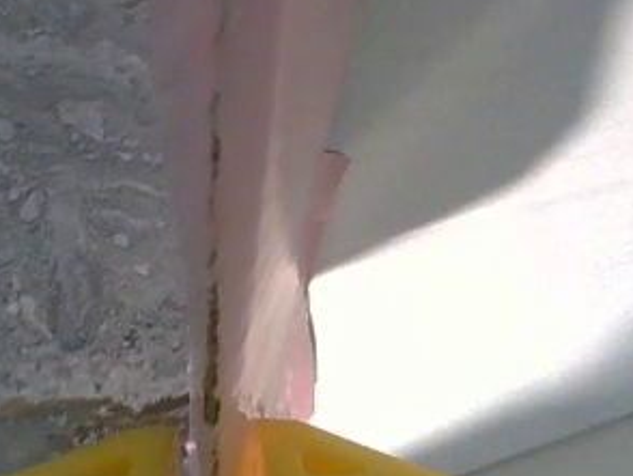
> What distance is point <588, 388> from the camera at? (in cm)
~17.0 centimetres
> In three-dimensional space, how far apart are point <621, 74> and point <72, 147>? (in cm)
~10.0 centimetres
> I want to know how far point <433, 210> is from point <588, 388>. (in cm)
~7.3 centimetres
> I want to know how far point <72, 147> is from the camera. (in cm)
~16.1 centimetres
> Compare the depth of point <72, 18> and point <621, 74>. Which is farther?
Point <72, 18>
